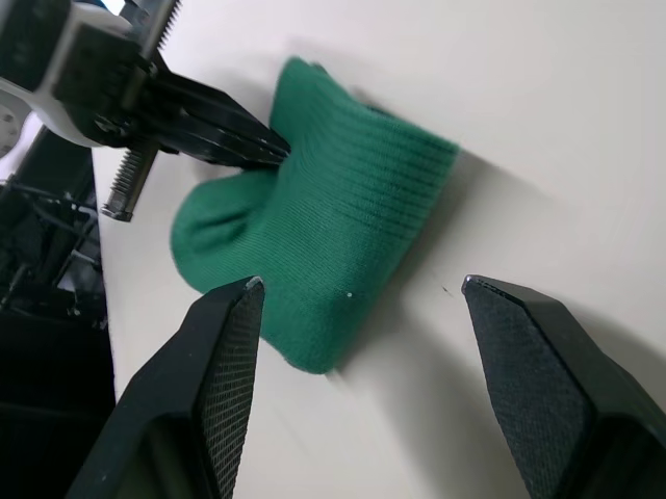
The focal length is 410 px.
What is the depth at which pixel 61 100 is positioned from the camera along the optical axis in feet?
0.521

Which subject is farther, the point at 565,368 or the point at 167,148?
the point at 167,148

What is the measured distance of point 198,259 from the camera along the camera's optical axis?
0.186m

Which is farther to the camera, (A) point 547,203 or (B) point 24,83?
(B) point 24,83

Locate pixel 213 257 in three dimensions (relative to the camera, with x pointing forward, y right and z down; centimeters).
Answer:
(18.0, -5.2, 0.4)

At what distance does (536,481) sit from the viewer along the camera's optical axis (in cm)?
6.9

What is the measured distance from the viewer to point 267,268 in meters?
0.149

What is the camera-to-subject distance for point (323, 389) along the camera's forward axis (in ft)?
0.428

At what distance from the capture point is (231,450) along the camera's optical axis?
0.072 m

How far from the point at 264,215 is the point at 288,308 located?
44 millimetres

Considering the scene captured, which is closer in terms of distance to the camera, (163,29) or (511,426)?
(511,426)

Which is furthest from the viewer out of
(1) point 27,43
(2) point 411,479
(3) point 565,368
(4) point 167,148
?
(4) point 167,148

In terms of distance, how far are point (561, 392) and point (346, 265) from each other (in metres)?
0.072

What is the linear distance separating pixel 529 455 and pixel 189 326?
65 mm

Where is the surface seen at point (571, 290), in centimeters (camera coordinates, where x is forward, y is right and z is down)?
(8.9, 5.3, 1.0)

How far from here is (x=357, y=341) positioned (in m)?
0.130

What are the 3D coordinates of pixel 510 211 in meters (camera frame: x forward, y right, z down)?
(0.110, 0.049, -0.010)

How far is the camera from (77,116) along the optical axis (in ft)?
0.546

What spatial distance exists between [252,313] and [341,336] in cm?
4.1

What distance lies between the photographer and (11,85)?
0.155 metres

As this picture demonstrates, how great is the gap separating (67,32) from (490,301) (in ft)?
0.574

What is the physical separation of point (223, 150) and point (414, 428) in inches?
5.36

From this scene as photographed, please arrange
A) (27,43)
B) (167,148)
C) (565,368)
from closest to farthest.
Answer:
(565,368) → (27,43) → (167,148)
